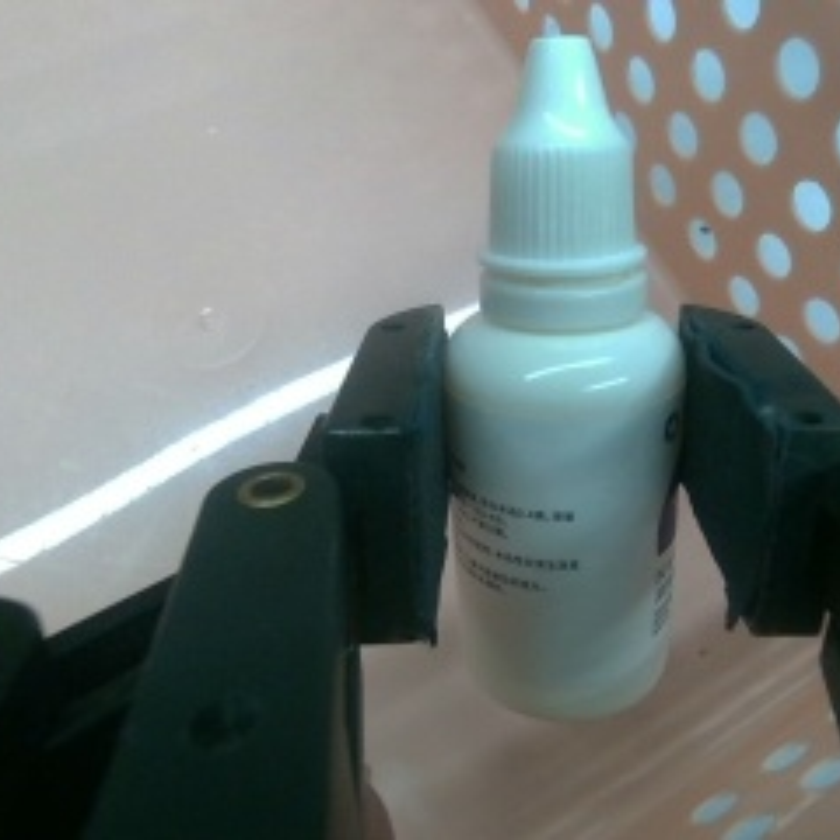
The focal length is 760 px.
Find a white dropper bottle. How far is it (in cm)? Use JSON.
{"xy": [565, 355], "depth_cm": 8.0}
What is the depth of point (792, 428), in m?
0.07
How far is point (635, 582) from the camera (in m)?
0.10
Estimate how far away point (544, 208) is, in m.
0.08
